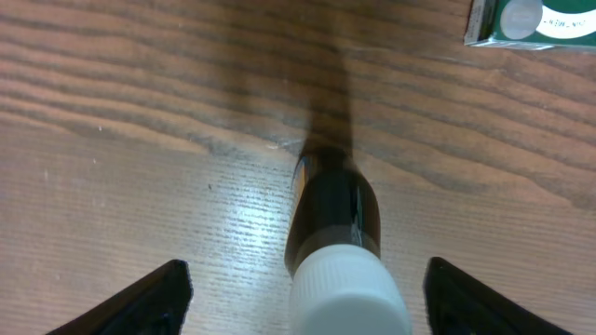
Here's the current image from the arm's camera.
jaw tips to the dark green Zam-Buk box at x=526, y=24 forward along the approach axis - 3.0 inches.
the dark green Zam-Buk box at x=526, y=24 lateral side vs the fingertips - Right.
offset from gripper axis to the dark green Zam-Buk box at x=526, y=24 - 4.0 inches right and 2.8 inches up.
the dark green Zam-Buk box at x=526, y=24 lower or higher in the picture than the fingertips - Higher.
